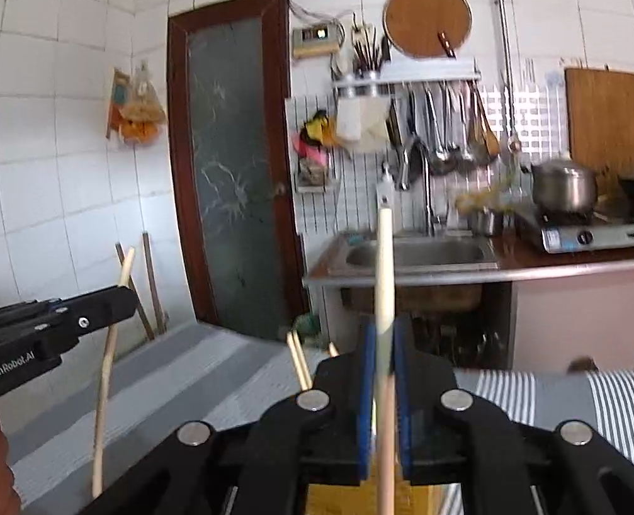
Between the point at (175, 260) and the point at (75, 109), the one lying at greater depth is the point at (175, 260).
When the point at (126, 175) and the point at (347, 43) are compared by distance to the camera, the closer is the point at (347, 43).
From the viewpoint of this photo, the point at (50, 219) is 1.32m away.
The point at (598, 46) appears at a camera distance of 1.17m.
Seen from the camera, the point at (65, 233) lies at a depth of 1.41m.
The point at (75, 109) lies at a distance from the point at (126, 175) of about 0.47m.
